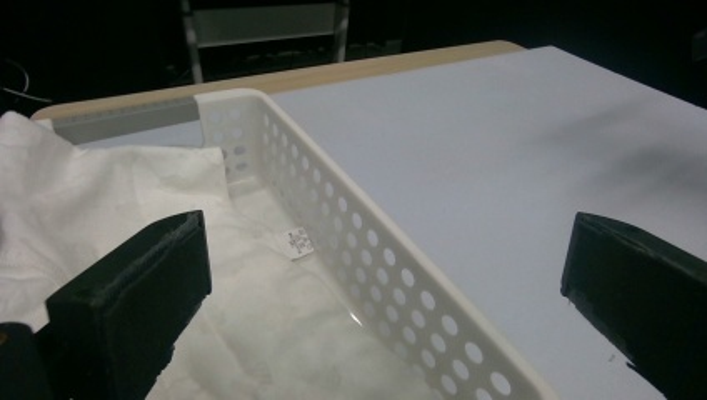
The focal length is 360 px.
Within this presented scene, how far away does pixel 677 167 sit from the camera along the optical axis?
403 mm

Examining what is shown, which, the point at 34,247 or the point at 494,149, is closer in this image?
the point at 34,247

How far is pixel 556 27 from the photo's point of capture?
86.6 centimetres

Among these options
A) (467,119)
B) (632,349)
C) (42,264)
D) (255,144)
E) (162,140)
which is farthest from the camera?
(467,119)

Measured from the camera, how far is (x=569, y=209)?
32.3cm

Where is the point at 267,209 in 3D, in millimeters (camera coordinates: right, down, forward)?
(-66, 7, 277)

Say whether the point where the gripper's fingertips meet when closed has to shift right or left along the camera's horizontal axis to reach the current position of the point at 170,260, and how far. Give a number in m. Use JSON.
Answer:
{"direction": "left", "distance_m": 0.045}

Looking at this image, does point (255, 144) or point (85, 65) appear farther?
point (85, 65)

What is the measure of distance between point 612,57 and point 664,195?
52.3 centimetres

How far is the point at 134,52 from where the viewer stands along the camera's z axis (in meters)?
1.25

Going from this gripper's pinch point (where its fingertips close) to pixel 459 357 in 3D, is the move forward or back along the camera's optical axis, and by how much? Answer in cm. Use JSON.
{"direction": "forward", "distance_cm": 4.1}

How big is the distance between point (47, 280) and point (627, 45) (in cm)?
93.1

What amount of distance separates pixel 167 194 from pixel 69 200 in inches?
2.38

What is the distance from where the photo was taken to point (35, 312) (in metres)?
0.14

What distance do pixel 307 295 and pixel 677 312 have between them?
16.6 cm

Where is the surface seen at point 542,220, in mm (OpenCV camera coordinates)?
(161, 18, 307)

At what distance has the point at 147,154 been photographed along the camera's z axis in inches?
9.08

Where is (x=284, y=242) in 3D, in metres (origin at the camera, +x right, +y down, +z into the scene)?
(-0.047, 0.028, 0.243)

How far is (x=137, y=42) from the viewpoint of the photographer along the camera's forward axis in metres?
1.23

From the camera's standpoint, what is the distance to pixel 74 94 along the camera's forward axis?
1.32 metres

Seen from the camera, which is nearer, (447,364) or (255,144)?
(447,364)

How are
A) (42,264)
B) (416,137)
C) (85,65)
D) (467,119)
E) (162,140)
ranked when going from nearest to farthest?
1. (42,264)
2. (162,140)
3. (416,137)
4. (467,119)
5. (85,65)

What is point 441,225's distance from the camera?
28.8cm

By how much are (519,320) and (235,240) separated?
18.8 centimetres

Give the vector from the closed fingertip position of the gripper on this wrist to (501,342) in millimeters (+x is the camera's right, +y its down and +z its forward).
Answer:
(46, 46, 23)

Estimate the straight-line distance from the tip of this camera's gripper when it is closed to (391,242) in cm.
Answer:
6.4

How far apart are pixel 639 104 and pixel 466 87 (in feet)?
0.86
